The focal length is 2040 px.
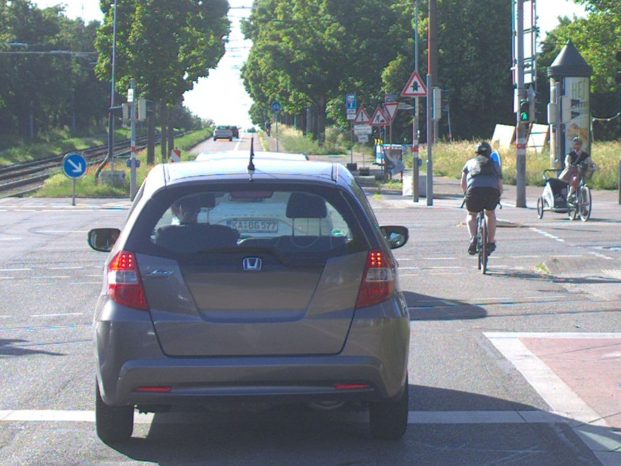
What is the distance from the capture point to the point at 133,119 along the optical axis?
194ft

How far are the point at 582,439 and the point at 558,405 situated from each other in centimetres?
166

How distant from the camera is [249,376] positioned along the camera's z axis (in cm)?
1010

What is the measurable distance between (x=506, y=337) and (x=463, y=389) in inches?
153

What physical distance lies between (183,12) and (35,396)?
63430 mm

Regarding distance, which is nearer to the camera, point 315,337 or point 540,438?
point 315,337

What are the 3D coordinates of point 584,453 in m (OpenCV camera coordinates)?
(1.47, 1.18, 10.92)

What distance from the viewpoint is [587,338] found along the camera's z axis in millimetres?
17252

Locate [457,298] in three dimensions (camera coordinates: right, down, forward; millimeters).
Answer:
(1596, 709, 22087)

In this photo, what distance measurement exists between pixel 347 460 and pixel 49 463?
150 cm

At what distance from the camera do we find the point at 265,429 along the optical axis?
35.3 ft

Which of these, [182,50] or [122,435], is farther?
[182,50]

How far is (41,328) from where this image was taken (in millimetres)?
18825

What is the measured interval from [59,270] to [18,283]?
94.2 inches

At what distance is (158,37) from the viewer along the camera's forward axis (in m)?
75.2

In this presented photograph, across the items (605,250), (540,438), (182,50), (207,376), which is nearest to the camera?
(207,376)

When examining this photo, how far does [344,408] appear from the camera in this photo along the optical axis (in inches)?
397

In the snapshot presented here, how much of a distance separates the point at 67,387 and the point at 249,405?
4012 millimetres

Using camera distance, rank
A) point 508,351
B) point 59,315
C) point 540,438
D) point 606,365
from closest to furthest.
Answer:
point 540,438, point 606,365, point 508,351, point 59,315

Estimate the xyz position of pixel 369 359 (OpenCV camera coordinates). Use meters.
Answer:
(0.30, 0.62, 10.12)

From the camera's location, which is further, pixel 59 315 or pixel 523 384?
pixel 59 315

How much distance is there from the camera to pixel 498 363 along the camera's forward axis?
1529 cm

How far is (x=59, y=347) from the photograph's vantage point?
1667 cm
